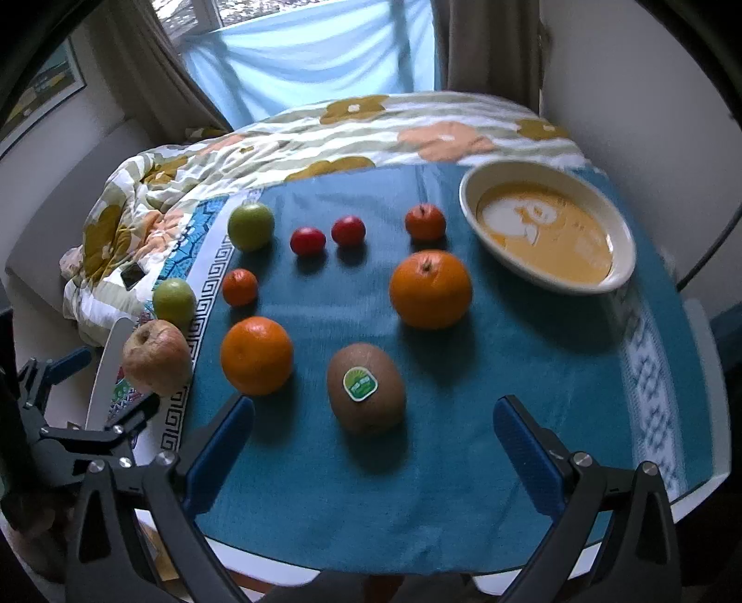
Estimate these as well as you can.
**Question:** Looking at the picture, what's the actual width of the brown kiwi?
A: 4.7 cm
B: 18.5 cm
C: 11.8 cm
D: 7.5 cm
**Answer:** A

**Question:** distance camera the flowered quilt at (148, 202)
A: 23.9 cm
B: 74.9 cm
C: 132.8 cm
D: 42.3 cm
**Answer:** B

